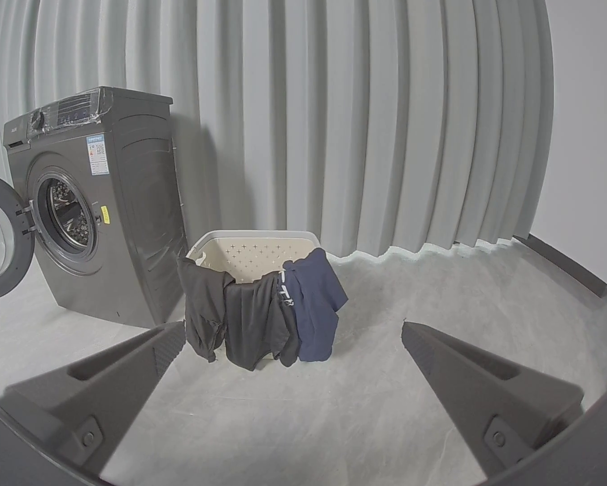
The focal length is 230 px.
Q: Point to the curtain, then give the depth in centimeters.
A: (306, 43), 77 cm
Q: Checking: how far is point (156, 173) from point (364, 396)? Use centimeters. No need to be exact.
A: 99
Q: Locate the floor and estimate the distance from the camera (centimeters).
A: (439, 294), 101 cm
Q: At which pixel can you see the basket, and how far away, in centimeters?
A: (244, 255), 82 cm
